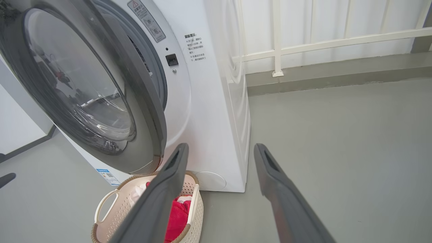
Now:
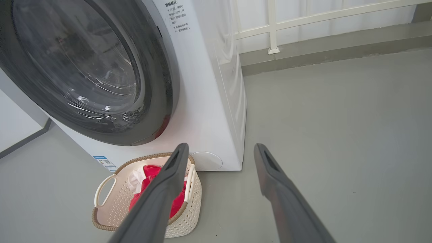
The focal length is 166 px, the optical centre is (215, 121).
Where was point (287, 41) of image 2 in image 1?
[291, 65]
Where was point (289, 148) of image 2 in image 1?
[293, 172]
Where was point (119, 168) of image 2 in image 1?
[122, 183]
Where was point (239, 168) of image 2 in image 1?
[243, 190]
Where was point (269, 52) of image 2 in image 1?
[273, 74]
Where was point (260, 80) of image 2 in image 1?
[264, 101]
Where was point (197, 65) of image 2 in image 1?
[209, 90]
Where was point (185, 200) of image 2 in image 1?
[188, 222]
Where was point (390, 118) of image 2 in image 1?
[393, 146]
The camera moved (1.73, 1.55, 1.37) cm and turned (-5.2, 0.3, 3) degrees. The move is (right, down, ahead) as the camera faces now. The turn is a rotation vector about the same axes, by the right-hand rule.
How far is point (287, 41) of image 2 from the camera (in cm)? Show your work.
Match in image 1: (291, 65)
Lens distortion: small
Without the rotation = (291, 65) rotated by (5.2, -0.3, -3) degrees = (289, 44)
Parallax in y = 44 − 41 = 3 px, too small to triangulate
Depth ≈ 115.4 cm
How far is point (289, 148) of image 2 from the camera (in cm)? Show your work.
Match in image 1: (293, 172)
Lens distortion: small
Without the rotation = (293, 172) rotated by (5.2, -0.3, -3) degrees = (292, 152)
Parallax in y = 152 − 148 = 4 px, too small to triangulate
Depth ≈ 58.9 cm
